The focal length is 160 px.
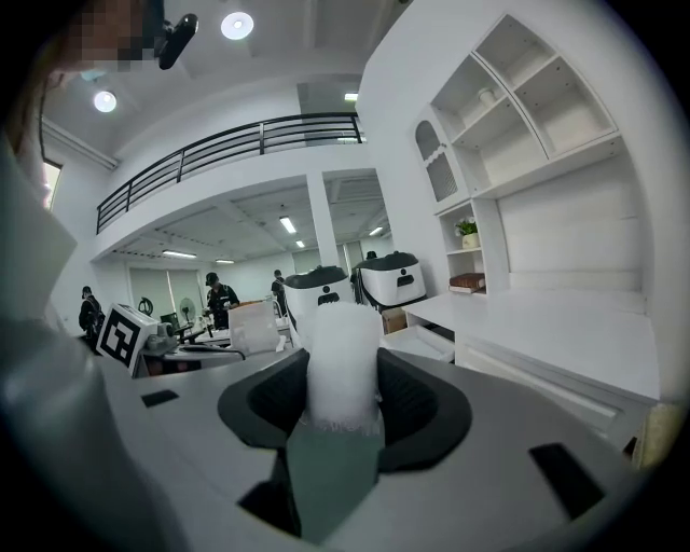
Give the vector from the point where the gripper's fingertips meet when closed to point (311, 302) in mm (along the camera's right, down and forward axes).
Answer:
(-244, 152, 1042)

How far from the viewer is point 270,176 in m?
1.862

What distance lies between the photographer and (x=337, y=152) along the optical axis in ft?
6.555

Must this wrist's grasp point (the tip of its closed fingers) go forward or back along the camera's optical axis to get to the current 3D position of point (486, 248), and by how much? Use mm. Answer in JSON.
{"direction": "forward", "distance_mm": 552}

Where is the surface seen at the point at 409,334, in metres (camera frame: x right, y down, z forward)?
(0.362, 0.349, 0.870)

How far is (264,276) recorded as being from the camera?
4736mm

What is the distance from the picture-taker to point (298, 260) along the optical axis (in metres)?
4.747

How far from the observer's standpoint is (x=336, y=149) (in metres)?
1.993

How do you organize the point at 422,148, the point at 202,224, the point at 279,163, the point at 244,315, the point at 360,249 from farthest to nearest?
the point at 360,249
the point at 202,224
the point at 279,163
the point at 244,315
the point at 422,148

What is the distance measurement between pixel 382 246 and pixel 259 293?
13.440 feet

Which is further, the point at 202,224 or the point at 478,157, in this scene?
the point at 202,224

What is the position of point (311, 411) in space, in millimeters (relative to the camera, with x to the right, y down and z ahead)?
(-20, 79, 77)

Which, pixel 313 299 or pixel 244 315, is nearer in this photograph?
pixel 313 299

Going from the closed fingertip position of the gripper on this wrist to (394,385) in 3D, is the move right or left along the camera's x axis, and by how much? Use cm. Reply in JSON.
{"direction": "right", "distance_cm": 3.2}

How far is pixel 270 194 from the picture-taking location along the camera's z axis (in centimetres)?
257.6

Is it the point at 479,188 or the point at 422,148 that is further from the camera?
the point at 422,148

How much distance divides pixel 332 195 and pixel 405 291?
2463 mm

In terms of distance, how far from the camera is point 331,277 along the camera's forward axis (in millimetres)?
1226

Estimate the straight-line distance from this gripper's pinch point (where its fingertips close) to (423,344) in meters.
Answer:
0.874

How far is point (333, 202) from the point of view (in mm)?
3263

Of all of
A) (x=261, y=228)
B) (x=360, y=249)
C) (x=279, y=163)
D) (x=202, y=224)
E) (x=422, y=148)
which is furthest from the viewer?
(x=360, y=249)

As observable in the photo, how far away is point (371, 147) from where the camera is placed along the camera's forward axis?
2014mm

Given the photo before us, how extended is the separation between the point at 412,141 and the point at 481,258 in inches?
36.02

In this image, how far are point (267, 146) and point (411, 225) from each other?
2.447 m

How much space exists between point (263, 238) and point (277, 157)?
287.8cm

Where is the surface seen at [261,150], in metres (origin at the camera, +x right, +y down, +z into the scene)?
(-1.301, -1.902, 1.995)

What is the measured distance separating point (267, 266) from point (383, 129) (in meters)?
4.550
